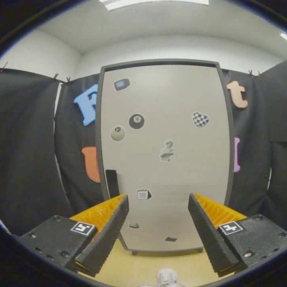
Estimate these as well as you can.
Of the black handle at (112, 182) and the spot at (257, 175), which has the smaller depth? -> the black handle at (112, 182)
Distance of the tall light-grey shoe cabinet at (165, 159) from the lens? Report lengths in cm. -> around 33.4 centimetres
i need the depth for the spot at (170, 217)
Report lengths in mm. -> around 337 millimetres
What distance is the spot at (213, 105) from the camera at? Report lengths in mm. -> around 309 millimetres
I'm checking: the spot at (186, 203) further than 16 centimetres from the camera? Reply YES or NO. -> YES
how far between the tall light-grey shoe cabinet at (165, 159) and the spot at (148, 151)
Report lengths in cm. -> around 5.0 centimetres
